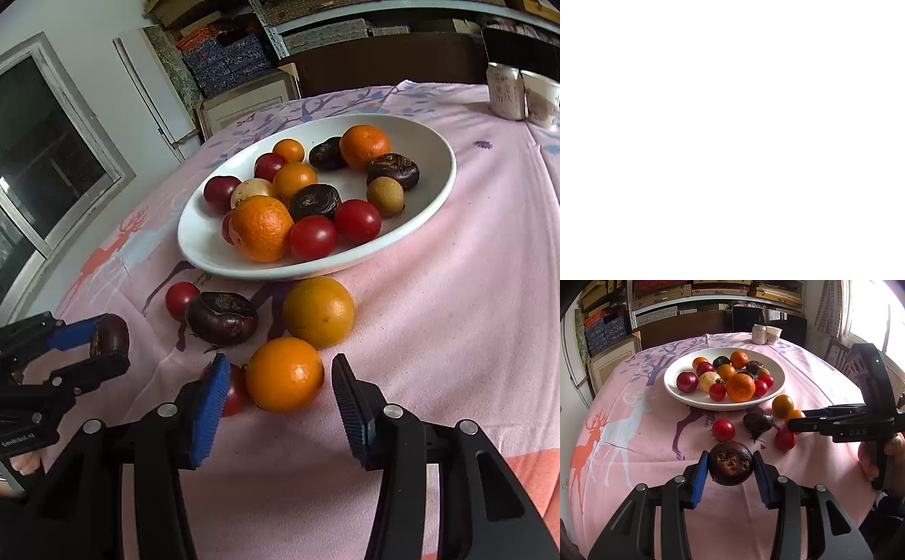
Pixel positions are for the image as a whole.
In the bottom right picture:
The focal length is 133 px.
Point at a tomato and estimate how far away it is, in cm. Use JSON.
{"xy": [723, 429], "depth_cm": 16.7}
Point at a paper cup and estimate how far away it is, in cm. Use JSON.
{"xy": [773, 335], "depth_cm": 47.5}
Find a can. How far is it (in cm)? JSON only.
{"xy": [758, 334], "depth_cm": 47.2}
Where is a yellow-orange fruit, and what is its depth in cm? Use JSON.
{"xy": [783, 405], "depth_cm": 19.5}
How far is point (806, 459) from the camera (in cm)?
15.8
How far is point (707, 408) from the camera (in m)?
0.193
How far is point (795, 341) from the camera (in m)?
1.229
